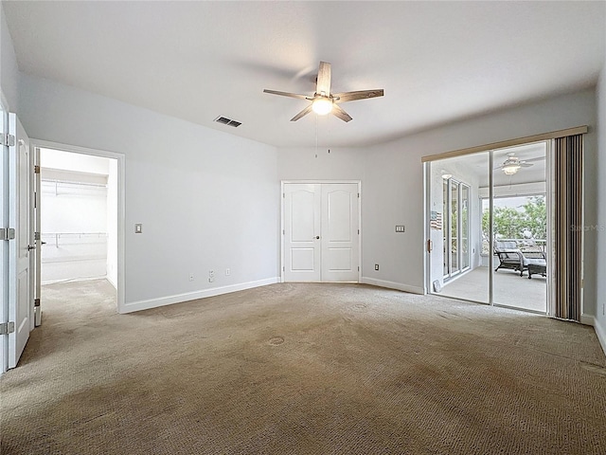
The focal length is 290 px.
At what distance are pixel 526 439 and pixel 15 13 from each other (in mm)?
4655

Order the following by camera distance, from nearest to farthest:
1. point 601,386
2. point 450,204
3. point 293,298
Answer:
point 601,386
point 293,298
point 450,204

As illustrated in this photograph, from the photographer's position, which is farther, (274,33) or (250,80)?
(250,80)

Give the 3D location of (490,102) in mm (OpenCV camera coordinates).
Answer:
(2500, -1656, 3889)

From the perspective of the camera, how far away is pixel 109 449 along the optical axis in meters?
1.58

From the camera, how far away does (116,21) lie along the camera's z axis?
2391 mm

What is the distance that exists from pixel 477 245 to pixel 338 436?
4.93 m

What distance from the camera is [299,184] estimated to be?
6320 mm

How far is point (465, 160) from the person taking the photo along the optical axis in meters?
5.21

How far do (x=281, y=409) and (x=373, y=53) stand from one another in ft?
10.2

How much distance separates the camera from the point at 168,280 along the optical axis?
452 centimetres

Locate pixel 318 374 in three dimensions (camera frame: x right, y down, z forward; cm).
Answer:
(13, 120, 238)

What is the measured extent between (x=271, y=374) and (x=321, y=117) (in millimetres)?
3623

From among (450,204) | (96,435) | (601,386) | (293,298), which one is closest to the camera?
(96,435)

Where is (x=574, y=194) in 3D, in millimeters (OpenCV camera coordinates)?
(3389, -408, 3652)

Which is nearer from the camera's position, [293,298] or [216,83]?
[216,83]

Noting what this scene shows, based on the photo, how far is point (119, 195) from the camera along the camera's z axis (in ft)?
13.3

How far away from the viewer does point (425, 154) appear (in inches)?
203

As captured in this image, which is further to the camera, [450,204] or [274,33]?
[450,204]

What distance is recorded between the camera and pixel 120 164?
13.3ft

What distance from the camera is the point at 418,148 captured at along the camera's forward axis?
5258 mm

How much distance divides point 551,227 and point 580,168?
2.60 ft

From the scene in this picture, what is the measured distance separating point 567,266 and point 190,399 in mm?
4514
